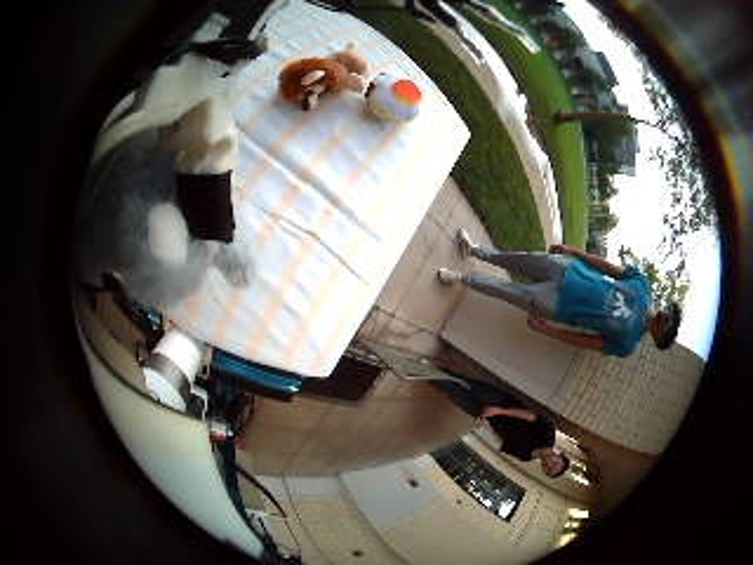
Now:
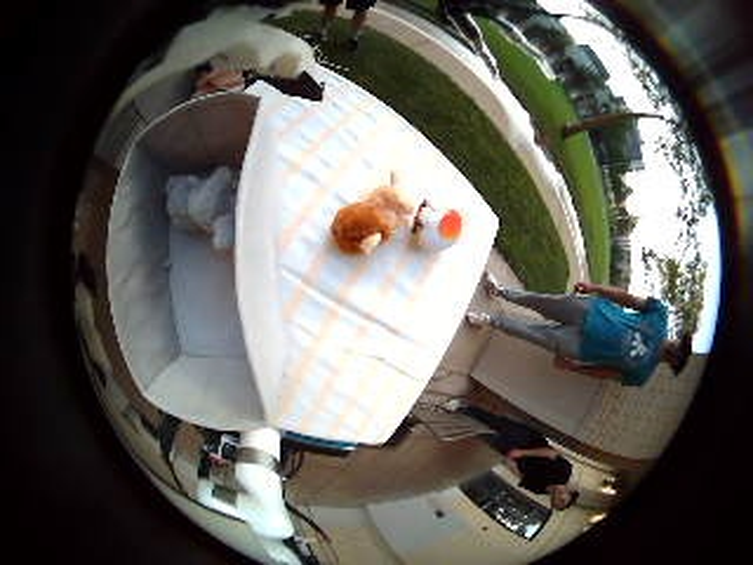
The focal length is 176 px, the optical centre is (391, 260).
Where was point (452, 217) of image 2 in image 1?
[409, 85]
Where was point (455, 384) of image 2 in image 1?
[425, 343]
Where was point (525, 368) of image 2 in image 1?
[498, 330]
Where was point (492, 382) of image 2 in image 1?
[464, 343]
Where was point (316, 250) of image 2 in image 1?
[261, 104]
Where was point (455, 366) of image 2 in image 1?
[425, 324]
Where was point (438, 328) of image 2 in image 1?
[393, 216]
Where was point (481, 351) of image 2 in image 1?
[452, 312]
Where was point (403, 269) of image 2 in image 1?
[353, 134]
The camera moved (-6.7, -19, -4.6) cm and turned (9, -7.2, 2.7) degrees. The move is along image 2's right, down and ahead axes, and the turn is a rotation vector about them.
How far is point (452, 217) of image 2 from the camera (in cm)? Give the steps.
In image 1: (409, 85)
Lens distortion: too large to triangulate
Depth ≈ 30.9 cm
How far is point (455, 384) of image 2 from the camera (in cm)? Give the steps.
In image 1: (425, 343)
Lens distortion: too large to triangulate
Depth ≈ 147.4 cm
